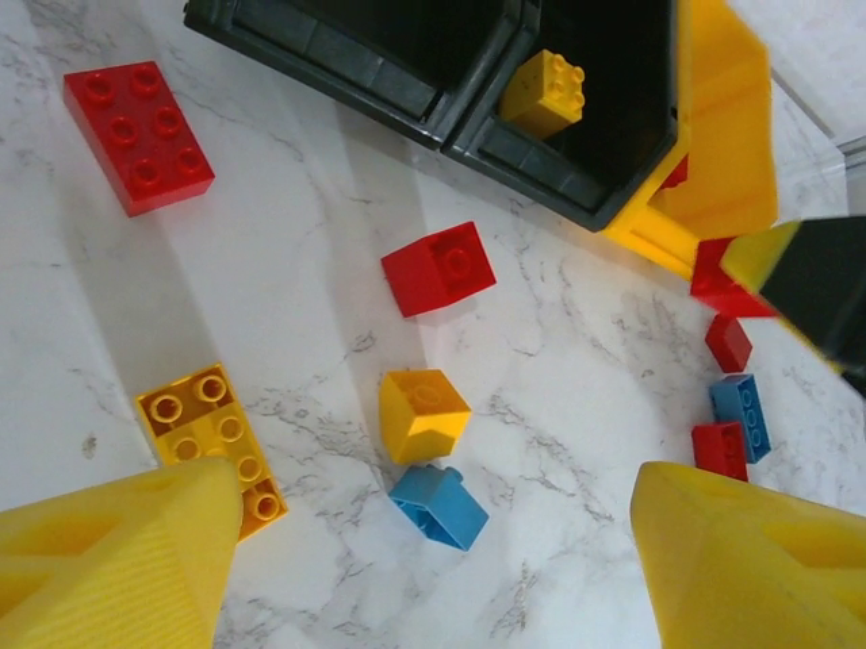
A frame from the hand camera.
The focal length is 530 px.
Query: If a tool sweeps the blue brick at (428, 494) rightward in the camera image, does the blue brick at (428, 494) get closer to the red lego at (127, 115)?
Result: no
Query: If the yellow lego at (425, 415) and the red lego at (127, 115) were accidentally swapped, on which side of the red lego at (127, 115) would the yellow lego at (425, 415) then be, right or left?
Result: left
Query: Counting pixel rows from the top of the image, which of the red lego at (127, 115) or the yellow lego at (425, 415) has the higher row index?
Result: the yellow lego
